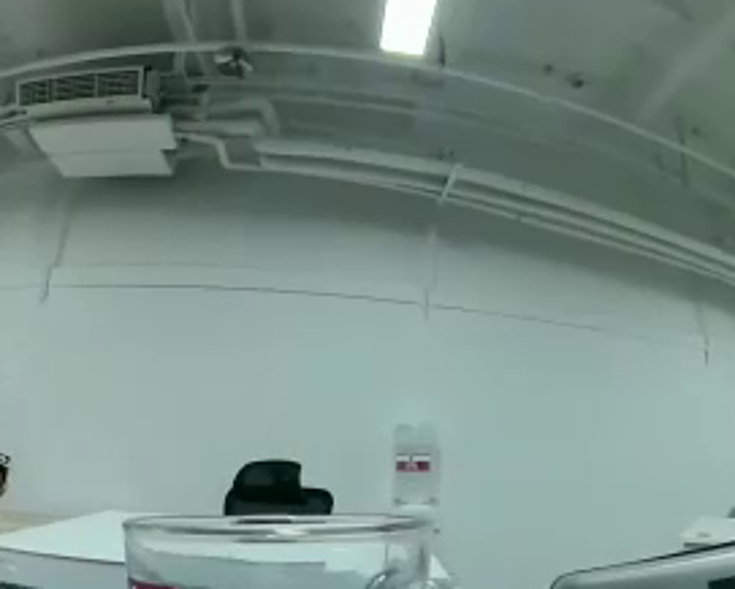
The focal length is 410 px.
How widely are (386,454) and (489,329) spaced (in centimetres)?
110.9

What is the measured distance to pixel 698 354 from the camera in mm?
2755

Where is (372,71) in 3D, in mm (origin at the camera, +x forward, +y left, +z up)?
(2799, 25, 1465)

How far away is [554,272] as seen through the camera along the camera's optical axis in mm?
2976

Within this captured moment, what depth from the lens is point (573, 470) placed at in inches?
92.73

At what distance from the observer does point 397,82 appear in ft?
9.309

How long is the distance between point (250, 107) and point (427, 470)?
8.128 ft

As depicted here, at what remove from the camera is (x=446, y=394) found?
2574mm

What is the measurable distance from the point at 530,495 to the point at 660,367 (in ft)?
5.154

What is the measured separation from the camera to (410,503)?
218.0cm

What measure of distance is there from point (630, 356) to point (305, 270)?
2.476 metres

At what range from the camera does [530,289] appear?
2.909 metres

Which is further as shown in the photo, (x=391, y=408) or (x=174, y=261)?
(x=174, y=261)

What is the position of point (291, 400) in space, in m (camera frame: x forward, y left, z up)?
(2.558, 0.483, -0.626)

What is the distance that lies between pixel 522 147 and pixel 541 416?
1993 mm

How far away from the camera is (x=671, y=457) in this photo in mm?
2386

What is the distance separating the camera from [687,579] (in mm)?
67

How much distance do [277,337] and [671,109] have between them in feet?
11.009

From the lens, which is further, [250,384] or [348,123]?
[348,123]

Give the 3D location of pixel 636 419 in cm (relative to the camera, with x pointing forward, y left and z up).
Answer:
(251.5, -197.9, -84.5)

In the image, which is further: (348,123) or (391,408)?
(348,123)
